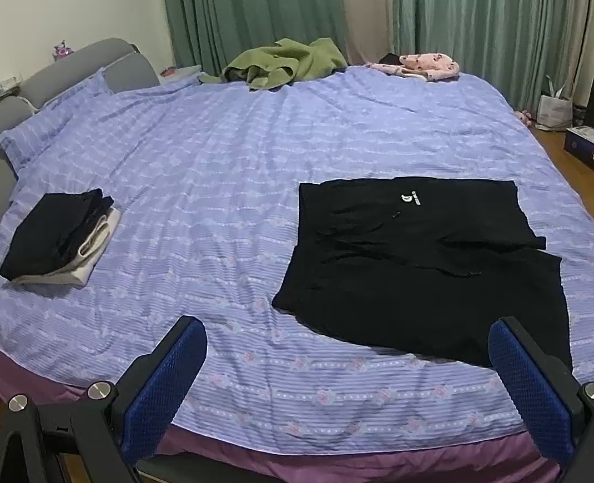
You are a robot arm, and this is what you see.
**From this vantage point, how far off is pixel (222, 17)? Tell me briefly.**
Looks like 216 centimeters.

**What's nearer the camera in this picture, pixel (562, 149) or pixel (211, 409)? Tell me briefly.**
Pixel (211, 409), I think.

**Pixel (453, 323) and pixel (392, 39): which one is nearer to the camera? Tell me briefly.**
The nearer one is pixel (453, 323).

